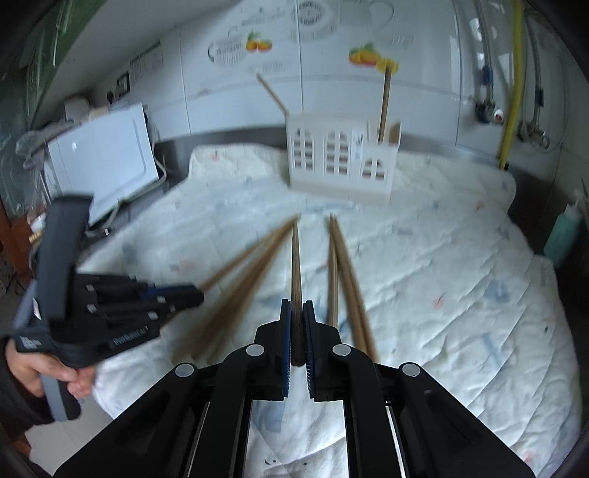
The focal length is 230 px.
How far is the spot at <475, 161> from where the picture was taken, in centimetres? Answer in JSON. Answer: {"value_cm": 32.2}
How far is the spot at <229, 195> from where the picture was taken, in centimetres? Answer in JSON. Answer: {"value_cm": 41.6}
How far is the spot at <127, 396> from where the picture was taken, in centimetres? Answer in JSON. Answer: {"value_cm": 12.5}
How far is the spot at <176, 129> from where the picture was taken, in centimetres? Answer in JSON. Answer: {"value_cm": 52.8}
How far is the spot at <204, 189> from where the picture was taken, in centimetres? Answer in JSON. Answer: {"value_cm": 45.2}
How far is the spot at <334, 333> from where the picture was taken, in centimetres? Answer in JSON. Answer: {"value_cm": 9.3}
